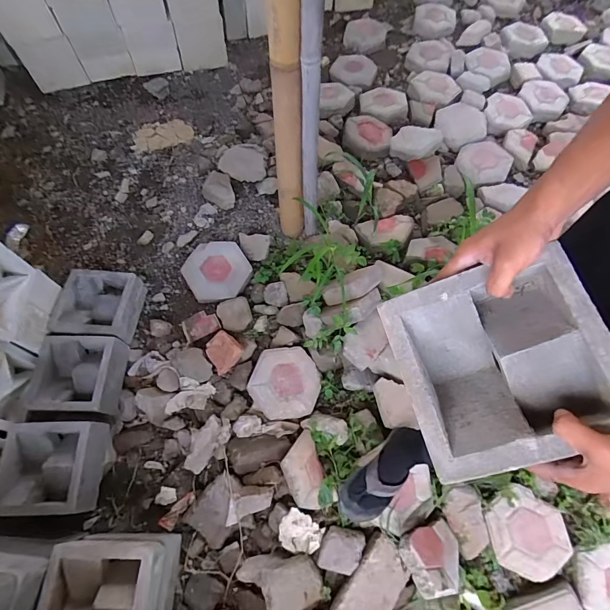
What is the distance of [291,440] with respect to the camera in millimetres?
1039

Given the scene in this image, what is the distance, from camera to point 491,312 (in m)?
0.439

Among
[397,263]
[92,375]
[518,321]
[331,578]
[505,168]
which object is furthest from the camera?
[505,168]

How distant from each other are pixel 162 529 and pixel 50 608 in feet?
0.848

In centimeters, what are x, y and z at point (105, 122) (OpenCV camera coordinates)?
(-77.6, -71.2, 146.3)

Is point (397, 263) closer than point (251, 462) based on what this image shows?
No

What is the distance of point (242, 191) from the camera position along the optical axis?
137.0 centimetres

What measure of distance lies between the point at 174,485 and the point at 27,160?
1.274m

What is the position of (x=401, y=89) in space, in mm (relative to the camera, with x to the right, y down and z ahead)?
(431, -966, 1683)

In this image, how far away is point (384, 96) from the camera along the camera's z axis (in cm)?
164.3

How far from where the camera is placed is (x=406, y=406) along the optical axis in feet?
3.353

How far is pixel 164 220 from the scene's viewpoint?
4.270 feet

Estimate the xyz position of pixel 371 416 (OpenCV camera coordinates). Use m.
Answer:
(0.187, 0.314, 1.059)

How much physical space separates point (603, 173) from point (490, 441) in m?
0.277

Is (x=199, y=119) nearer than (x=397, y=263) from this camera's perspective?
No

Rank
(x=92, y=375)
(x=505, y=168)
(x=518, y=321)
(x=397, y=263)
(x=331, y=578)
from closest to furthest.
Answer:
(x=518, y=321) → (x=331, y=578) → (x=92, y=375) → (x=397, y=263) → (x=505, y=168)

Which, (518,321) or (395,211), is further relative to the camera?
(395,211)

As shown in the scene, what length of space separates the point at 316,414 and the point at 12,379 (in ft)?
2.647

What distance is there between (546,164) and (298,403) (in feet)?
4.445

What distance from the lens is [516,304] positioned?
43.2 cm

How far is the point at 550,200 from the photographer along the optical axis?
14.30 inches

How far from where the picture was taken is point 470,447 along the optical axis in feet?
1.236

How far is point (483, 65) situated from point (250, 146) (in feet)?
3.931
